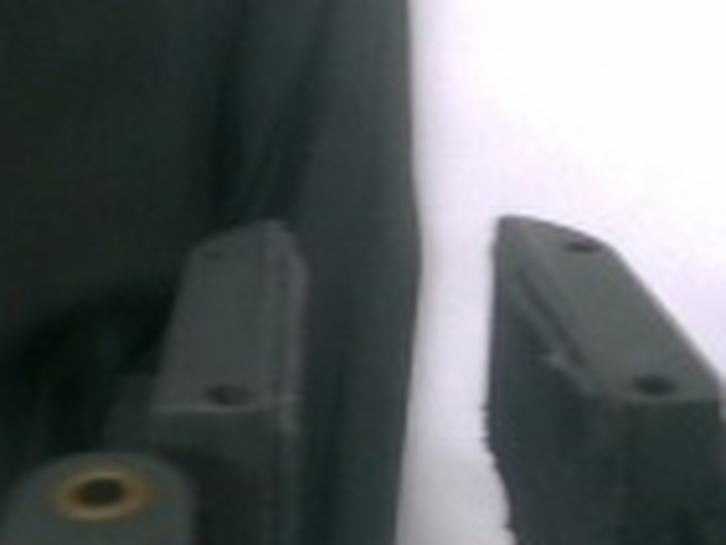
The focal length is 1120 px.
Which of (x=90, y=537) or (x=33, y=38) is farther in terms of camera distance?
(x=33, y=38)

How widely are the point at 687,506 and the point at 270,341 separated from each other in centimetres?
3.2

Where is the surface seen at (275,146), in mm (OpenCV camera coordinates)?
(-13, -19, 166)

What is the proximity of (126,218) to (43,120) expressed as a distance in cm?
2.5

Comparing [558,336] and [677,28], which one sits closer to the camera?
[558,336]

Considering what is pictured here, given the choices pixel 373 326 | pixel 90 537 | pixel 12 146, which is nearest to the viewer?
pixel 90 537

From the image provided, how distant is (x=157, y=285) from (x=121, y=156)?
25 mm

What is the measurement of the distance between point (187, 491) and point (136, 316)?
0.305 feet

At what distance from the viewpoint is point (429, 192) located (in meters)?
0.157

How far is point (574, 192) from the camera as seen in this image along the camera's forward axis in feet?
0.512

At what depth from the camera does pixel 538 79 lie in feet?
0.543

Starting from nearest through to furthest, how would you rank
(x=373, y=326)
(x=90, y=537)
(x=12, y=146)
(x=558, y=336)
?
(x=90, y=537) → (x=558, y=336) → (x=373, y=326) → (x=12, y=146)

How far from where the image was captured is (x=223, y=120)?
173 millimetres

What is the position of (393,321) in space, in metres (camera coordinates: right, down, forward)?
(0.004, 0.006, 0.139)

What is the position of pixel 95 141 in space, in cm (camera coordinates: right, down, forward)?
(-4.3, -2.1, 17.5)

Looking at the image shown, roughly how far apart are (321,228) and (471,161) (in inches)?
0.93

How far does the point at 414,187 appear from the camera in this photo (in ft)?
0.506

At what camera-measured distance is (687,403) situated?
74 millimetres

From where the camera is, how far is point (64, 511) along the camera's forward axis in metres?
0.067

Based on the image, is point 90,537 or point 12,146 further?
point 12,146

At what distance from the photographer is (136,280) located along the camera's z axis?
0.530ft

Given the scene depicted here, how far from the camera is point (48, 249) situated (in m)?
0.167

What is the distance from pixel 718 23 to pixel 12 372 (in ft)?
0.378
